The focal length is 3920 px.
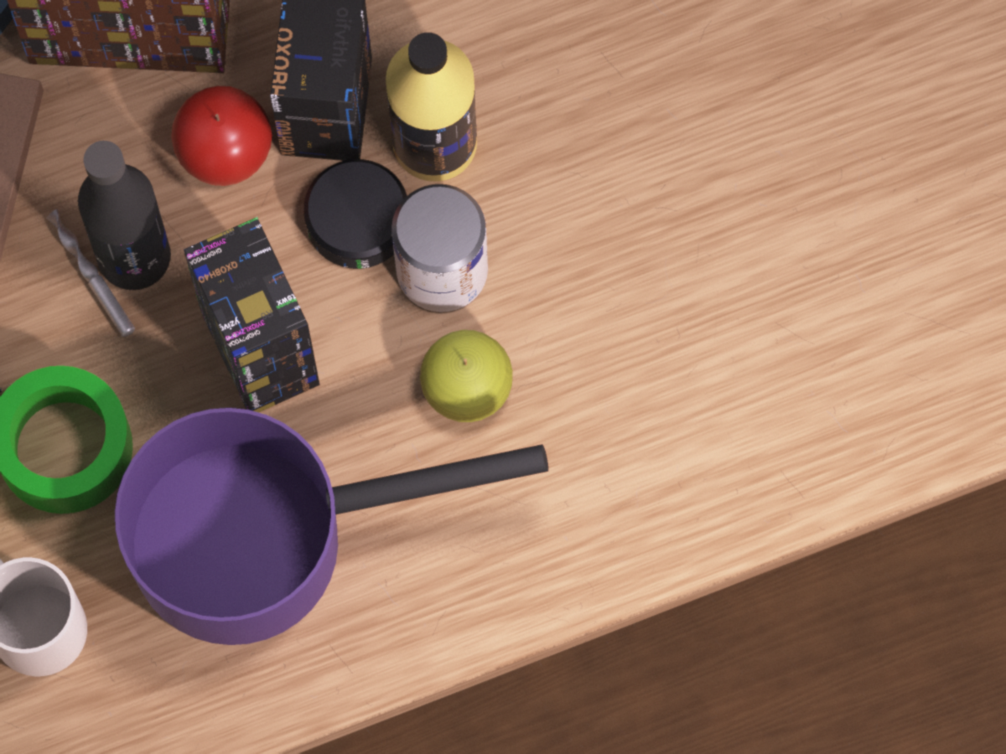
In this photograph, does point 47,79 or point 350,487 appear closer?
point 350,487

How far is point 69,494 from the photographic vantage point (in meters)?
3.08

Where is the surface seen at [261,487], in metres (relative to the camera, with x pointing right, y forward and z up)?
(-0.192, 3.124, -0.088)

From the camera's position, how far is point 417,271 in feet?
10.09

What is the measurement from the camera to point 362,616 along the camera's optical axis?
3097 millimetres

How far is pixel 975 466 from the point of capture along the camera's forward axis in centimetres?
312.6

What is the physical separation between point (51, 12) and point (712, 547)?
0.68m

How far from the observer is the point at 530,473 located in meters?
3.01

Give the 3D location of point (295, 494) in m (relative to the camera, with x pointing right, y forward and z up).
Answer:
(-0.165, 3.121, -0.094)

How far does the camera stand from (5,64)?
3.23 m

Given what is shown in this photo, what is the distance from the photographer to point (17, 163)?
318.2 cm

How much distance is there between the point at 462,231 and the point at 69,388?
0.34 meters

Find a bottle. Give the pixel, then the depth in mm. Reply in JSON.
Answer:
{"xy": [432, 108], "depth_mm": 3054}

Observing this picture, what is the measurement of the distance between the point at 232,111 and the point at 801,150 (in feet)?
1.53

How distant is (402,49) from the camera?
3.07 m

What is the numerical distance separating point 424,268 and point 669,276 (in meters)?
0.22
